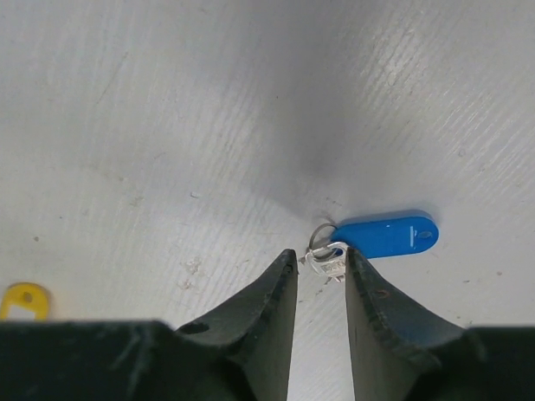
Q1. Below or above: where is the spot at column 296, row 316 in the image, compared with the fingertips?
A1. below

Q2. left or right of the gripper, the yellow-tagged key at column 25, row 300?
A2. left

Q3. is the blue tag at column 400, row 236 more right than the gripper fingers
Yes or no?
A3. yes

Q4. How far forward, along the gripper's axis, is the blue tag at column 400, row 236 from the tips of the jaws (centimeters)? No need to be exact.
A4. 2

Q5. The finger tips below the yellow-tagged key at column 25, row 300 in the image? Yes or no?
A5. no

